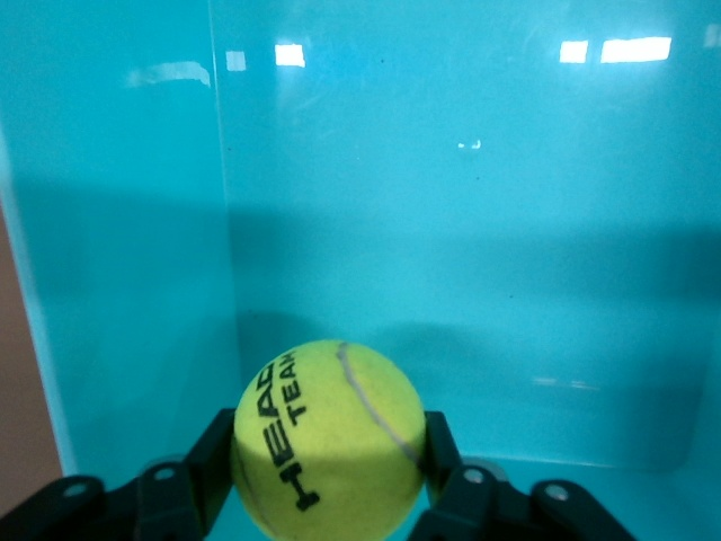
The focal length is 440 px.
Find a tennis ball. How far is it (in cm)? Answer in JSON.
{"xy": [327, 453], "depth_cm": 12.2}
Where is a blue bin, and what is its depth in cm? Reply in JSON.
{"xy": [466, 188], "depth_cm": 19.3}
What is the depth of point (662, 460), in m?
0.209
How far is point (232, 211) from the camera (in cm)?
21.0
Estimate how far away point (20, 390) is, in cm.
26.0
